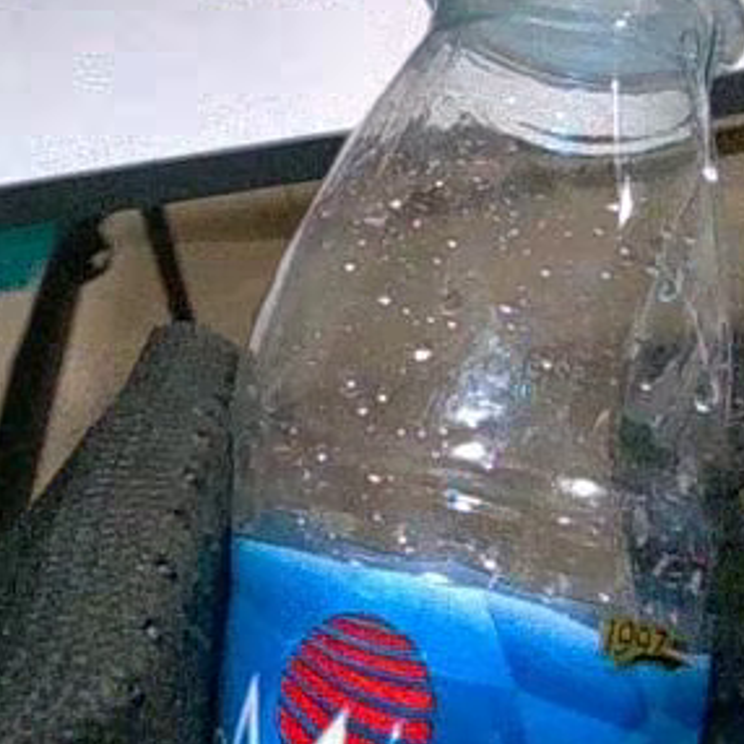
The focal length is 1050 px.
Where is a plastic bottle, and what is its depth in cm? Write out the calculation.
Pixel: (482, 461)
Edges: (241, 414), (724, 449)
Apparent size = sqrt((724 - 241)**2 + (449 - 414)**2) = 484 px
Physical size ~ 3.5 cm
Depth = focal length * physical size / apparent size = 1050 * 3.5 / 484 = 7.6 cm
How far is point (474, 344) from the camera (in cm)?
7.3
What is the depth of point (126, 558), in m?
0.064
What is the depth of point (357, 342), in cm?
7.5
